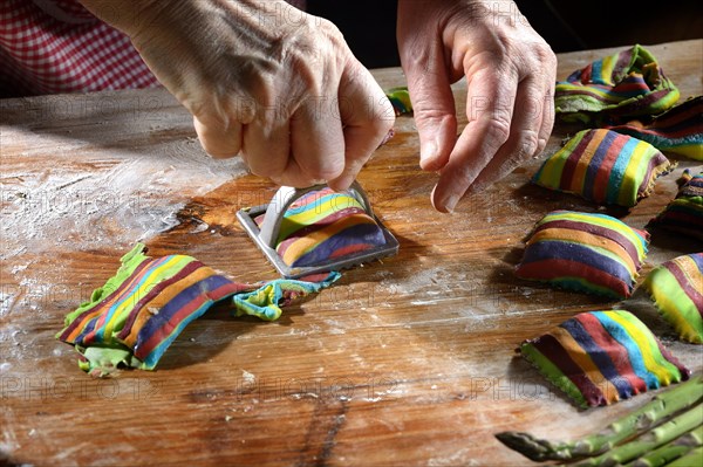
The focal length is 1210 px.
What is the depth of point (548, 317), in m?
0.506
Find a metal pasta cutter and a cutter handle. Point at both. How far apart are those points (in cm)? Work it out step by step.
Metal pasta cutter: at (274, 226), depth ~ 53.5 cm
Cutter handle: at (291, 198), depth ~ 52.4 cm
Gap across the image ~ 1.4 cm
Depth gap = 53.5 - 52.4 = 1.1 cm
Distance = sqrt(gap across the image**2 + depth gap**2) = sqrt(1.4**2 + 1.1**2) = 1.8 cm
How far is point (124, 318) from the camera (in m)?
0.486
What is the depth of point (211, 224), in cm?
56.0
